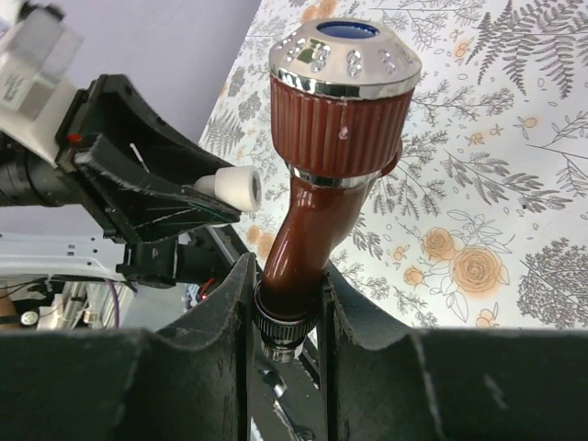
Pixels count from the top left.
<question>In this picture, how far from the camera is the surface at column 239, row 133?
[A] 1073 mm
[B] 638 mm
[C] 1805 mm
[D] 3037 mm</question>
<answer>[B] 638 mm</answer>
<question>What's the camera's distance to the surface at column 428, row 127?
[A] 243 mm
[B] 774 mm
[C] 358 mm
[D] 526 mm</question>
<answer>[C] 358 mm</answer>
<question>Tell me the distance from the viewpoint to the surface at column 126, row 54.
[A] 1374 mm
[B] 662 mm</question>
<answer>[B] 662 mm</answer>
